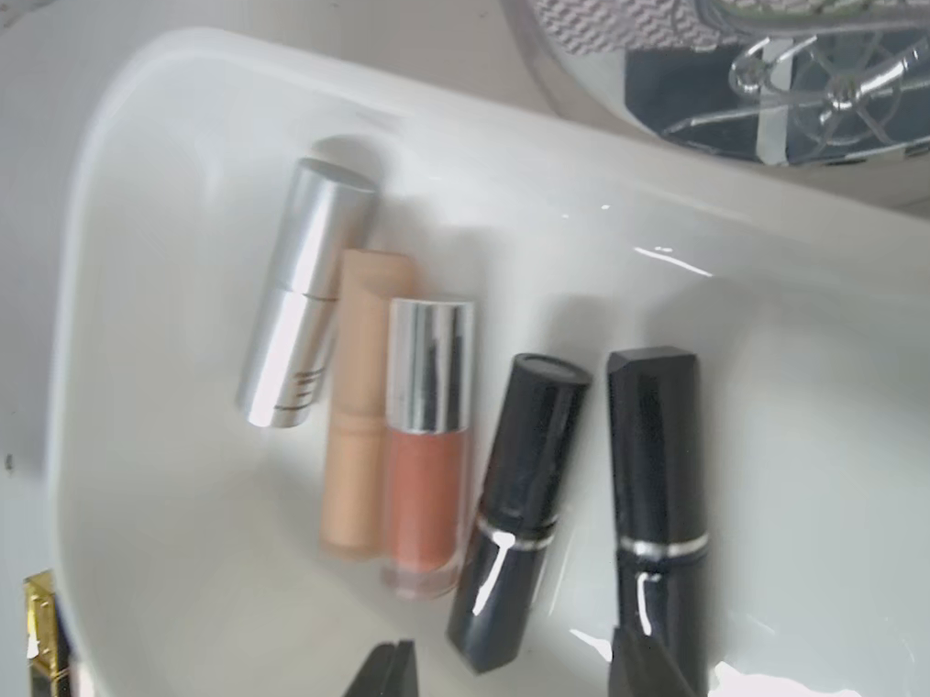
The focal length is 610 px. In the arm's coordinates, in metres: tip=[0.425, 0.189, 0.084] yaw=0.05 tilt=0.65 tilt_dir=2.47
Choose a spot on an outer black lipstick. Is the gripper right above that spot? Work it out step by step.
Outer black lipstick: pixel (653, 459)
Where the gripper would land: (603, 550)
Offset right in the picture ≈ 0.011 m
Offset up in the picture ≈ 0.021 m
Picture right, in the arm's axes = (cos(yaw), sin(yaw)) = (cos(0.05), sin(0.05)) = (0.999, 0.050)
Picture up, in the arm's axes = (-sin(yaw), cos(yaw)) = (-0.050, 0.999)
Move = offset right * picture right + offset up * picture up = 0.011 * (0.999, 0.050) + 0.021 * (-0.050, 0.999) = (0.010, 0.022) m
Goal = tip + move = (0.425, 0.189) + (0.010, 0.022) = (0.435, 0.211) m
Distance to move = sqrt(0.010^2 + 0.022^2) = 0.024 m
Lined up (within 0.02 m)? 0.024 >= 0.02, so no
